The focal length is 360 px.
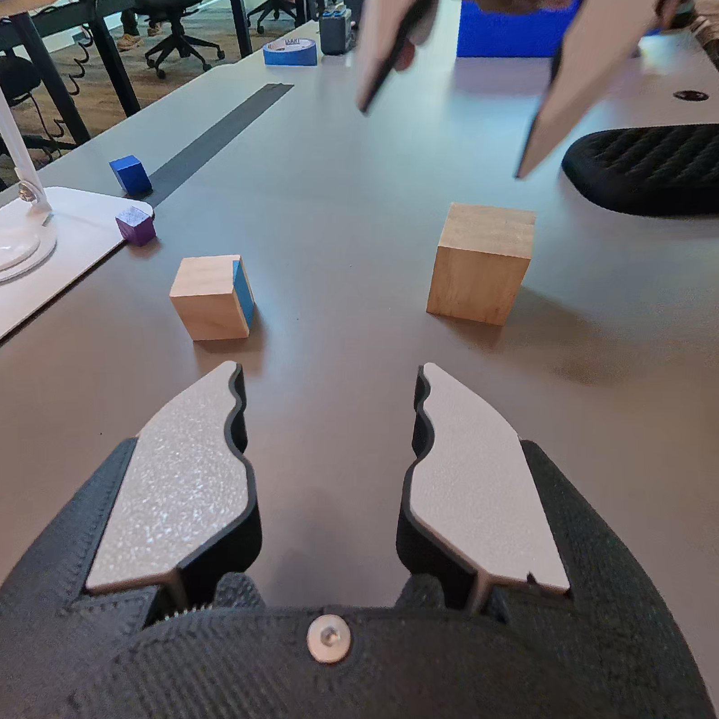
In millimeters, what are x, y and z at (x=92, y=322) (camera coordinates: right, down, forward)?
(-196, -26, 254)

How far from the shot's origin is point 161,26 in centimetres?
415.5

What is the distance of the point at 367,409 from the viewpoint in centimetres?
20.8

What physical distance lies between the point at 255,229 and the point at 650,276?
30.7 cm

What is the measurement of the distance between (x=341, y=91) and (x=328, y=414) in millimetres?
544

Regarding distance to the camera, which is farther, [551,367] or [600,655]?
[551,367]

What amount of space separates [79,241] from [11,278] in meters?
0.061

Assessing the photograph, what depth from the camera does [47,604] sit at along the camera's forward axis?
0.163ft

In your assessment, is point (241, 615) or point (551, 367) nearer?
point (241, 615)

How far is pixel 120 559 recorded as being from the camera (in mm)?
57

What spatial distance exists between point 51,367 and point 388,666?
0.912ft

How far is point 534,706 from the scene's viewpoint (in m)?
0.042

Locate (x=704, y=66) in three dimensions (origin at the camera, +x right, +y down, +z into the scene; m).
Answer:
(0.460, -0.389, 0.569)

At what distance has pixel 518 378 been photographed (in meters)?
0.222

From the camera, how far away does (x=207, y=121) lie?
0.499 m

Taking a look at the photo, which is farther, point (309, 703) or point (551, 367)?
point (551, 367)

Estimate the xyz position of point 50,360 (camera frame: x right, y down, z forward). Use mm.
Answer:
(-209, 2, 230)

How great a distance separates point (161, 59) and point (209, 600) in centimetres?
431.2

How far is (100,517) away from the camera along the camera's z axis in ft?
0.210

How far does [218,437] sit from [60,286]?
0.285 meters

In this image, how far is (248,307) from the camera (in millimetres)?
248
